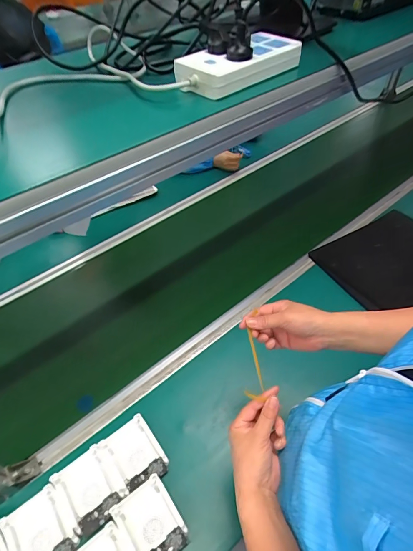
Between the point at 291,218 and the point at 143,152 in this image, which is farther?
the point at 291,218

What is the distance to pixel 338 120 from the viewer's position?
1.552m

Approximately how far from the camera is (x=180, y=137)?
0.419 m

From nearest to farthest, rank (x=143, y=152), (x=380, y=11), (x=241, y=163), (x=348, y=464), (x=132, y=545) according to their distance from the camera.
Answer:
(x=348, y=464)
(x=143, y=152)
(x=132, y=545)
(x=380, y=11)
(x=241, y=163)

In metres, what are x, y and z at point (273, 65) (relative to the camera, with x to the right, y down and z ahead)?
(0.101, -0.316, 0.492)

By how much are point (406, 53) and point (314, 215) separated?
22.01 inches

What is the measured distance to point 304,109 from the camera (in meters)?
0.566

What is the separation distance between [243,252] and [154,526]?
0.762m

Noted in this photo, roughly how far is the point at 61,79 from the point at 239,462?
25.01 inches

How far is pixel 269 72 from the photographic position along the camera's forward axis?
494 millimetres

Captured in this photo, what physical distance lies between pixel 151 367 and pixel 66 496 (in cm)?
27.7

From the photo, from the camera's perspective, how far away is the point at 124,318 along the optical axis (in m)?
0.831

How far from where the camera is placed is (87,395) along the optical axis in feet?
2.366

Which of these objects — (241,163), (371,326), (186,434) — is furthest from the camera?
(241,163)

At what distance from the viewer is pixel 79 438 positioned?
65.4 cm

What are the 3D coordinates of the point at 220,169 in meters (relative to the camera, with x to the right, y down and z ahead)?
(0.055, -0.406, 1.251)

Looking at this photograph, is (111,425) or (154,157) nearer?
(154,157)

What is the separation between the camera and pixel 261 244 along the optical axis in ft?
3.631

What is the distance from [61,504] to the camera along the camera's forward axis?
556 millimetres

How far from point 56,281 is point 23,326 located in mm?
157

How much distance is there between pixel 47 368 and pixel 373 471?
2.280 feet

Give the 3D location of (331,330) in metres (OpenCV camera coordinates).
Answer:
(0.176, 0.078, 0.463)
